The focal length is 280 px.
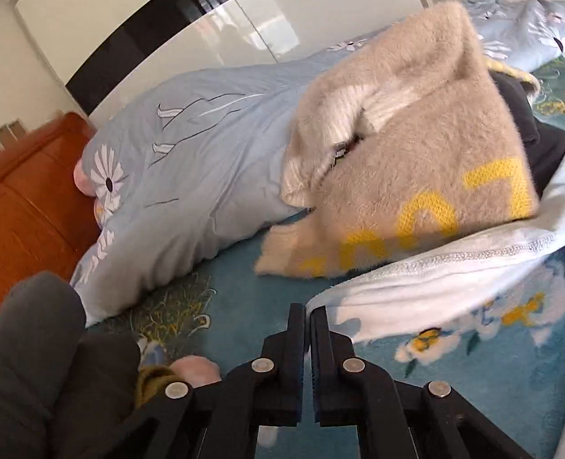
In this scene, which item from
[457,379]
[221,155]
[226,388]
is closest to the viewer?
[226,388]

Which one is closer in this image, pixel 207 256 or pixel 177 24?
pixel 207 256

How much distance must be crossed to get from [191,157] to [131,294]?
338 millimetres

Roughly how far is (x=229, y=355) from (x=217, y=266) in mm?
159

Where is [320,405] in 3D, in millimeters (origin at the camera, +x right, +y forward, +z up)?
(10, 64, -48)

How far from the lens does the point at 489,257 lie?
4.48 inches

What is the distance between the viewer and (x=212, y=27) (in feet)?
3.88

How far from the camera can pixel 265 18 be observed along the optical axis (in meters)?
1.20

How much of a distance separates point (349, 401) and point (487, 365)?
151mm

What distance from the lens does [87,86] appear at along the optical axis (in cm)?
119.8

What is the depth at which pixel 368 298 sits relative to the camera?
12.7cm

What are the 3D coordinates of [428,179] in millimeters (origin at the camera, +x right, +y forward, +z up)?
(103, 175, 37)

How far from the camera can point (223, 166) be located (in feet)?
1.59

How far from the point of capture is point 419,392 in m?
0.06

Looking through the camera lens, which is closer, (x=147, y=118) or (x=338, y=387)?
(x=338, y=387)

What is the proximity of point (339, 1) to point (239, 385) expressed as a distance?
178.6 centimetres

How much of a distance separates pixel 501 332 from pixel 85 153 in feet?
3.84

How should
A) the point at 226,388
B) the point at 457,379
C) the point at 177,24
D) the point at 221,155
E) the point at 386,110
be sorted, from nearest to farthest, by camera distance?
the point at 226,388 → the point at 457,379 → the point at 386,110 → the point at 221,155 → the point at 177,24

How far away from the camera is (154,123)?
694 millimetres

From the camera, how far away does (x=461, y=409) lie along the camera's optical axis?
0.05 m

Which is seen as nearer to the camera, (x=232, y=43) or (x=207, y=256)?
(x=207, y=256)

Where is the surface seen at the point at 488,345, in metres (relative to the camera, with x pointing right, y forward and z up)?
(0.147, 0.145, -0.084)

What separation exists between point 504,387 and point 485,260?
0.10m
